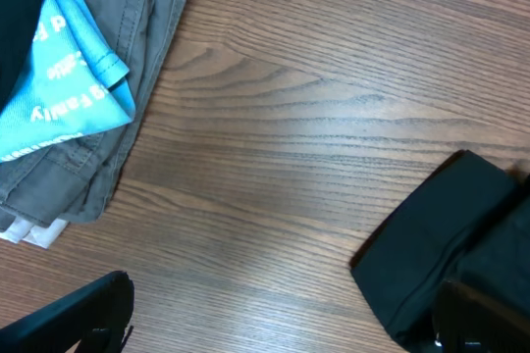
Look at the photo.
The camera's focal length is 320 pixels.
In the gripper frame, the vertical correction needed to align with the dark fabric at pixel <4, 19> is 7.4 centimetres up.
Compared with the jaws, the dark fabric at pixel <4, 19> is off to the left.
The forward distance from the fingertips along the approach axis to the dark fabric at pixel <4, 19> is 11.4 centimetres.
